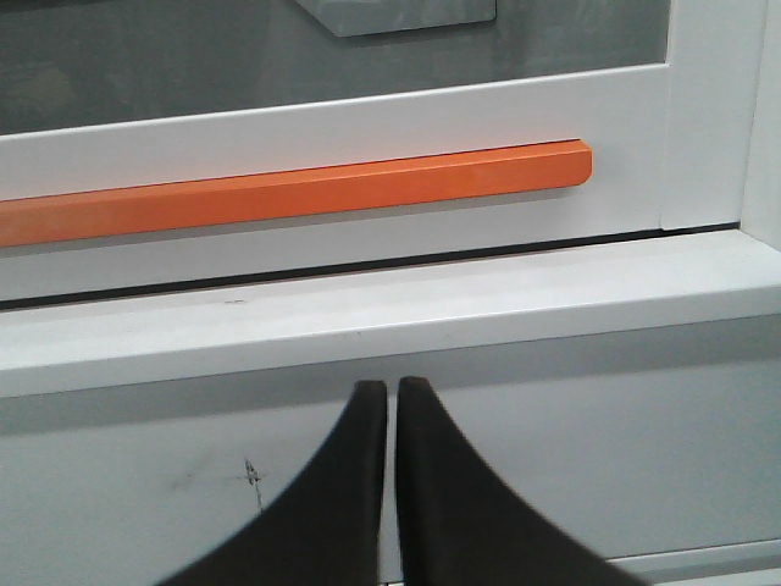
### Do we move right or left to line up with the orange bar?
Left

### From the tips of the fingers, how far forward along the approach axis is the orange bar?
23.5 centimeters

